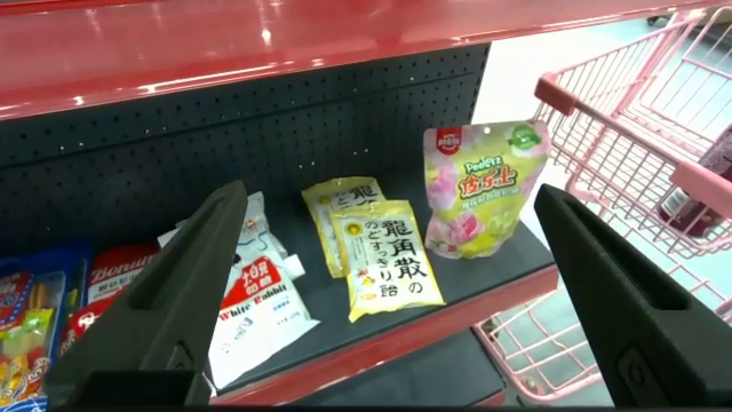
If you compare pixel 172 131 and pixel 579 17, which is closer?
pixel 579 17

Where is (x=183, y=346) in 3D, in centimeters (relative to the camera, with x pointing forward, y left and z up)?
(8.3, 4.1, -2.9)

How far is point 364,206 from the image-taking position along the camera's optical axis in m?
0.600

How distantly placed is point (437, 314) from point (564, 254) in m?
0.419

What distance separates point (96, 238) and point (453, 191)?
519mm

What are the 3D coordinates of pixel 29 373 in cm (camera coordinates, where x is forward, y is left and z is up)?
(40.4, 36.5, -17.1)

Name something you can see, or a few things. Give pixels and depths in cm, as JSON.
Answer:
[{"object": "yellow snack packet", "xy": [389, 269], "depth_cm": 51.9}, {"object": "green-and-pink pouch", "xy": [480, 188], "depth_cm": 50.2}]

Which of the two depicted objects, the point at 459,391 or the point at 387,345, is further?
the point at 459,391

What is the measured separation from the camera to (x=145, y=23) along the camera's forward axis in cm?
15.4

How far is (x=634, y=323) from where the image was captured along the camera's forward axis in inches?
3.23

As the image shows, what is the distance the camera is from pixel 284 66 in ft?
0.579

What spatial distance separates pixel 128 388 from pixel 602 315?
0.342 ft

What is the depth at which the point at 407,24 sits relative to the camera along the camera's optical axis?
0.632 feet

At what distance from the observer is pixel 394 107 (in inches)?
24.04

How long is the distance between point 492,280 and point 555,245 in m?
0.451

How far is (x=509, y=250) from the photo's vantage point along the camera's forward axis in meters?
0.580

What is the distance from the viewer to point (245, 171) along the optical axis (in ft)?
1.896

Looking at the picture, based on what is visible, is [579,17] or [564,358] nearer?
[579,17]
